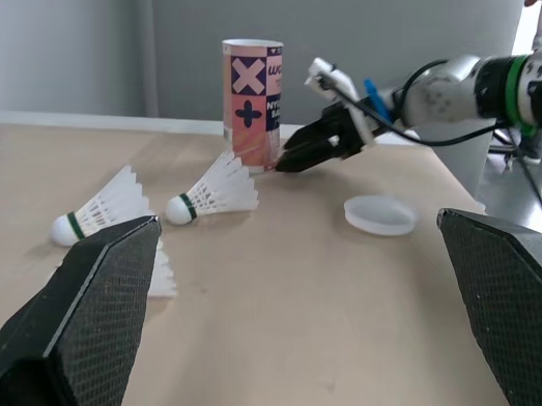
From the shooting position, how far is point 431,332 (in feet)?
0.834

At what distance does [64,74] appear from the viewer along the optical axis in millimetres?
863

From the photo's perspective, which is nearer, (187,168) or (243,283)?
(243,283)

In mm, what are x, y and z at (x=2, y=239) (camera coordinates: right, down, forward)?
(-227, 31, 345)

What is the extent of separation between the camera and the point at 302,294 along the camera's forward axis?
0.287 metres

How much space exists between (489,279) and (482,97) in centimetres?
35.3

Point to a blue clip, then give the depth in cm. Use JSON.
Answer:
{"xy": [376, 99], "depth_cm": 44.1}

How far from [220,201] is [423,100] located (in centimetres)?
23.5

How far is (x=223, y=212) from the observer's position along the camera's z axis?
15.64 inches

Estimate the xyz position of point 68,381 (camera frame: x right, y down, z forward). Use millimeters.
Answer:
(-29, 26, 59)

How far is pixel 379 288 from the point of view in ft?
0.968

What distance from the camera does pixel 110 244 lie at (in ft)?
0.248

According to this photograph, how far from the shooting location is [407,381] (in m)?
0.220

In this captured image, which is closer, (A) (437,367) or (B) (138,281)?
(B) (138,281)

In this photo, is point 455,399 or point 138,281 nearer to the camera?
point 138,281

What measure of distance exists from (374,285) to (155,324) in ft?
0.505

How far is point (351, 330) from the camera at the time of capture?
25.5 centimetres

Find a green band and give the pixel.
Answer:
[512,88]

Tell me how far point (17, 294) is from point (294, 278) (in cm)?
19.4
